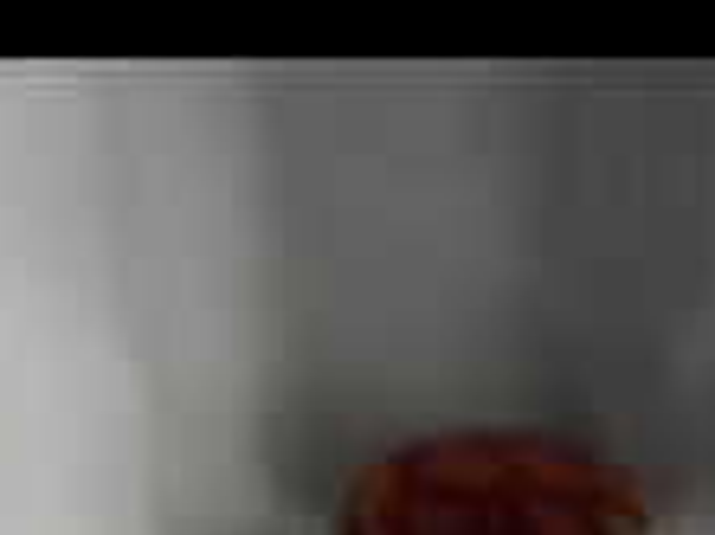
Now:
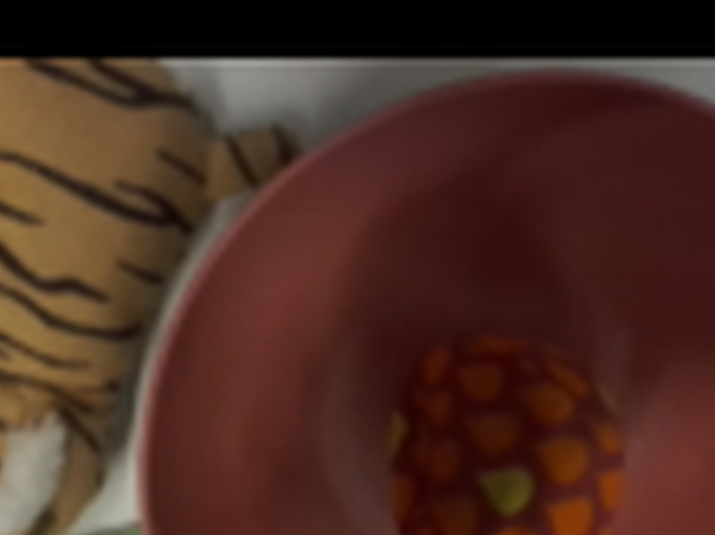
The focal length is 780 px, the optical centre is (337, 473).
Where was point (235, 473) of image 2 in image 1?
out of view
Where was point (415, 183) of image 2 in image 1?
out of view
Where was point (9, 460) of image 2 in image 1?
out of view
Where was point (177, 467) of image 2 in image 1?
out of view
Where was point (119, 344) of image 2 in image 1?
out of view
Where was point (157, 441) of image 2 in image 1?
out of view
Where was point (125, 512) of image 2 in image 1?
out of view
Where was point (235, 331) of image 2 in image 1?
out of view
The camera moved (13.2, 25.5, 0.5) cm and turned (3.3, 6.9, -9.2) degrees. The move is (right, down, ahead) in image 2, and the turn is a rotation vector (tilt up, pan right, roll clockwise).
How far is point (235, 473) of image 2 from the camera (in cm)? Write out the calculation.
In image 1: out of view, so can't triangulate
Estimated depth ~ 20.0 cm
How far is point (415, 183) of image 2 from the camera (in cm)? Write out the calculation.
In image 1: out of view, so can't triangulate
Estimated depth ~ 17.8 cm
